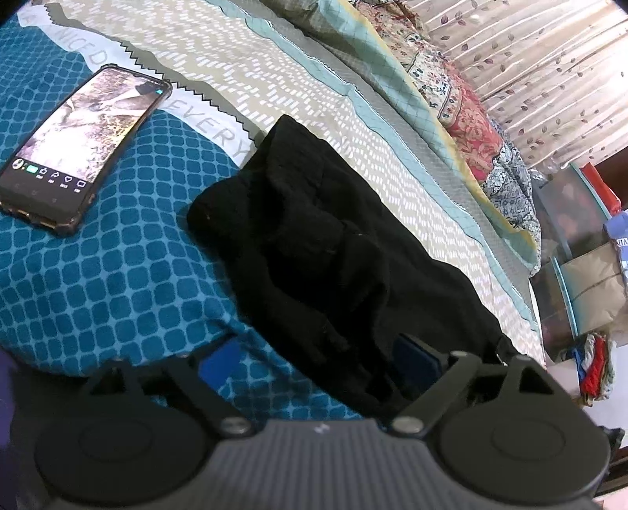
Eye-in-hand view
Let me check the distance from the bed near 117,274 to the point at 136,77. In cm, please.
17.8 cm
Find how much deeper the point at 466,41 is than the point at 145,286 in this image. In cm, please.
78.1 cm
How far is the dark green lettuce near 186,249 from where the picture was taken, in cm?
I don't see the dark green lettuce anywhere in the frame.
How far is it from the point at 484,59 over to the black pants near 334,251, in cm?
146.3 cm
